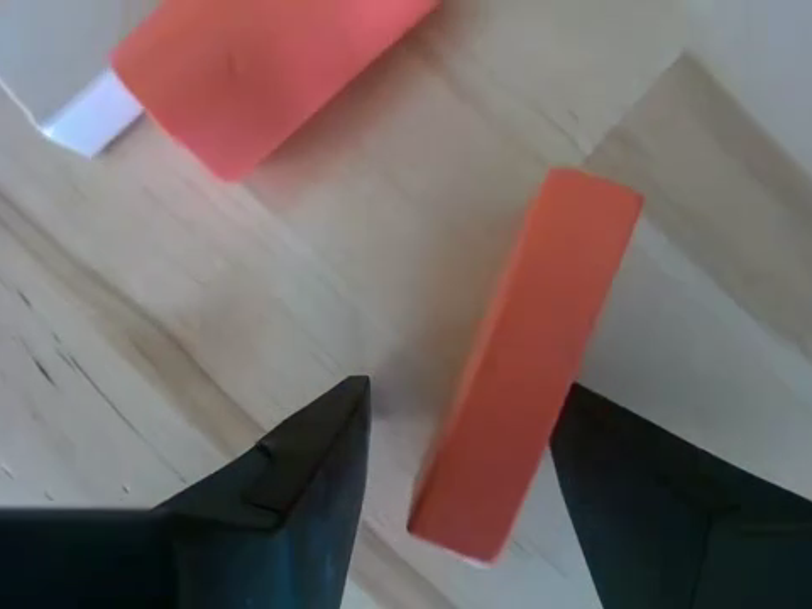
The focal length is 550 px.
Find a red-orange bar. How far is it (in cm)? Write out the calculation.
Pixel: (523, 364)
Opposite edges: (447, 546), (599, 179)
Size in the image = √((599 - 447)² + (546 - 179)²) = 397 px
Physical size ≈ 6.1 cm
Distance from the camera = focal length · physical size / size in the image = 550 · 6.1 / 397 = 8.5 cm
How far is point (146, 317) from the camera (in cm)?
11.1
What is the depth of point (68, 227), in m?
0.113
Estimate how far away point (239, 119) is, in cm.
9.4
